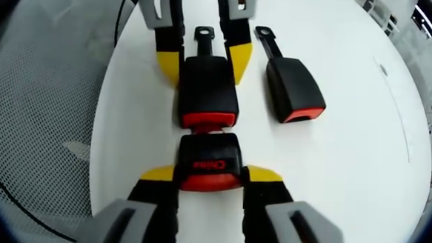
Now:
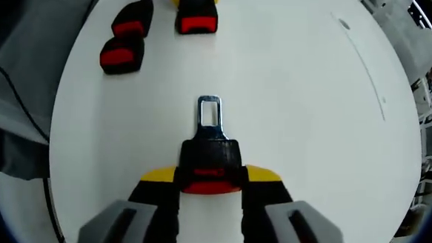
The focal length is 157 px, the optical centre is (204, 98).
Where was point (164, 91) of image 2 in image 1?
hidden
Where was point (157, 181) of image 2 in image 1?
on the gripper
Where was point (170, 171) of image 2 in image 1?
on the gripper
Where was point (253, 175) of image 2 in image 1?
on the gripper
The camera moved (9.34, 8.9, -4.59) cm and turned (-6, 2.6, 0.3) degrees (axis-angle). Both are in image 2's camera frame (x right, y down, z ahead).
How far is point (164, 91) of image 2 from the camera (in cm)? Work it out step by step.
Same point in image 1: hidden, so can't triangulate
Depth by eye ≈ 16.8 cm
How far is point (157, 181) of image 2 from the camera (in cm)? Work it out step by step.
Same point in image 1: it moves with the camera, so can't triangulate
Depth by eye ≈ 8.2 cm
